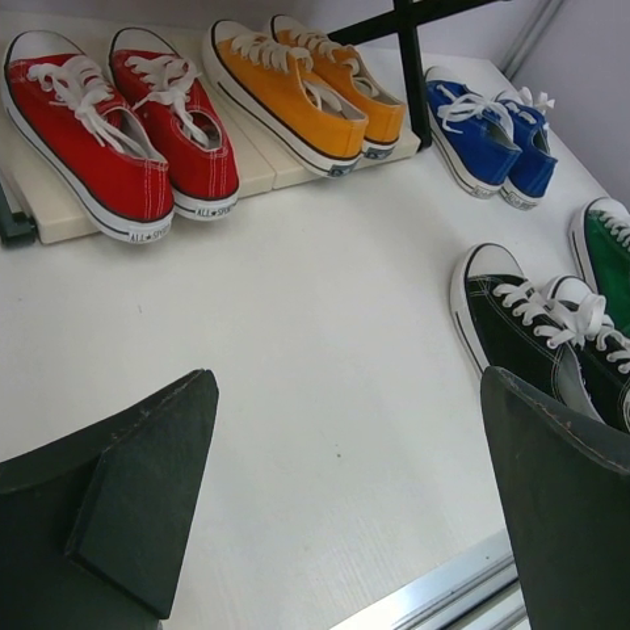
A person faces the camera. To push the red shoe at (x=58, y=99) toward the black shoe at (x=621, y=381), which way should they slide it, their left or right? Left
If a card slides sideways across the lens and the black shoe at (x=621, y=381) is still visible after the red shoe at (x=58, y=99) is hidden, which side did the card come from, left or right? Left
